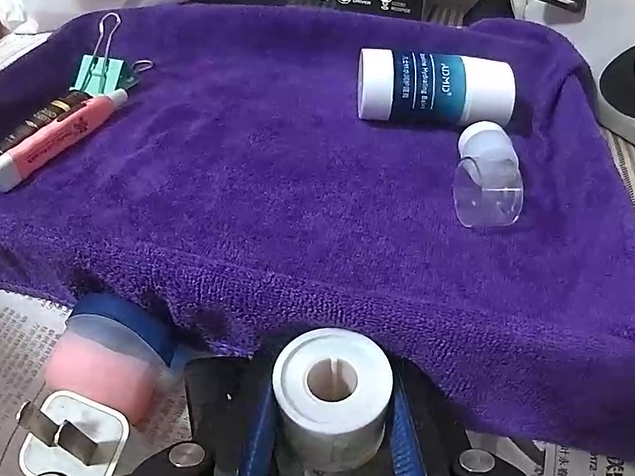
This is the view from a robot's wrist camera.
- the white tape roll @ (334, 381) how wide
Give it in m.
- It measures about 0.025 m.
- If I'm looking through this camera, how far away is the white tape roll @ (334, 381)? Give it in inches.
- It's about 4.3 in away.
